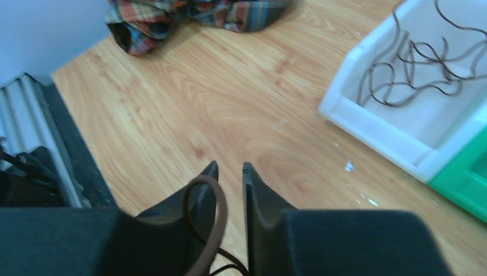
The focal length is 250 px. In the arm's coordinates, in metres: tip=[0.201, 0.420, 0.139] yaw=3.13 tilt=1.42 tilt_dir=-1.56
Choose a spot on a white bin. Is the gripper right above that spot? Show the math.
White bin: at (379, 135)
Spot straight below the gripper: (259, 218)
Error right in the picture ≈ 0.123 m
Error up in the picture ≈ 0.061 m
Picture right, in the arm's axes = (cos(yaw), sin(yaw)) = (cos(3.13), sin(3.13)) = (-1.000, 0.012)
Picture up, in the arm's axes = (-sin(yaw), cos(yaw)) = (-0.012, -1.000)
Move = error right × picture right + error up × picture up = 0.123 × (-1.000, 0.012) + 0.061 × (-0.012, -1.000) = (-0.124, -0.060) m
Goal = tip + move = (0.201, 0.420) + (-0.124, -0.060) = (0.077, 0.360) m
Distance to move = √((-0.124)² + (-0.060)²) = 0.138 m
Lined up (within 0.02 m)? 0.138 ≥ 0.02, so no
